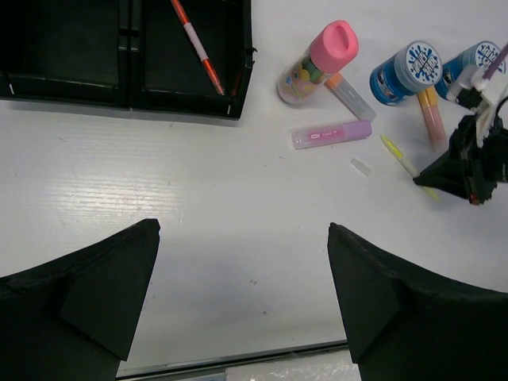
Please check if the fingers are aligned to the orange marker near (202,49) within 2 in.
No.

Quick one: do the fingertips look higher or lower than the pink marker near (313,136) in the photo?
Lower.

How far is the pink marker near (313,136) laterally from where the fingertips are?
Right 3.2 in.

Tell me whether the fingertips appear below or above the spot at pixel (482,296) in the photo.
Above.

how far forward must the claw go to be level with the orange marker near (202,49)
11.4 in.

